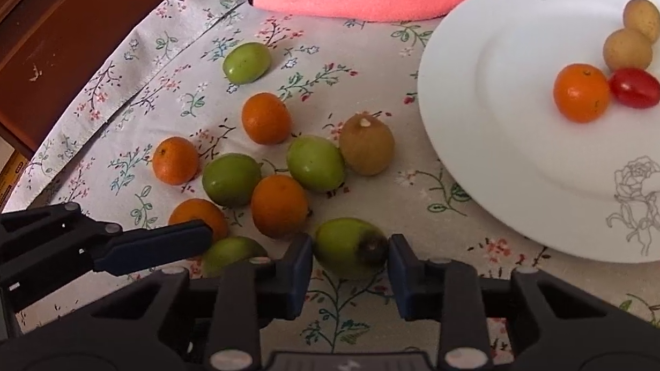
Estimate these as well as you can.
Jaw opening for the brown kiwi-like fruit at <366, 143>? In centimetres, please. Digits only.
3.1
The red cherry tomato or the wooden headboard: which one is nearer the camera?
red cherry tomato
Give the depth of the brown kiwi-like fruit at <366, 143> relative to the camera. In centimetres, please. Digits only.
19.4
